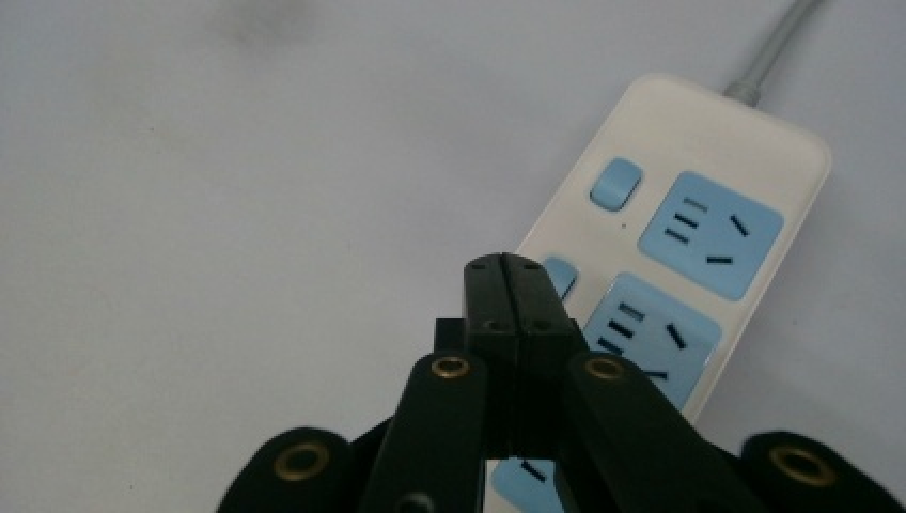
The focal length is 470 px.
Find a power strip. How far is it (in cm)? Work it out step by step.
Location: (661, 234)
Opposite edges: (566, 178), (766, 286)
Span in pixels = sqrt((766 - 566)**2 + (286 - 178)**2) = 227 px
Real span ~ 6.8 cm
Depth = focal length * real span / span in pixels = 470 * 6.8 / 227 = 14.1 cm
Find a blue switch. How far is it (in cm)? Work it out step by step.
Location: (620, 176)
Opposite edges: (601, 174), (629, 193)
Span in pixels = sqrt((629 - 601)**2 + (193 - 174)**2) = 34 px
Real span ~ 1.1 cm
Depth = focal length * real span / span in pixels = 470 * 1.1 / 34 = 15.2 cm
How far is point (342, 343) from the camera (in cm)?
17.8
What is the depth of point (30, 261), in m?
0.213
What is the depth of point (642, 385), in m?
0.068
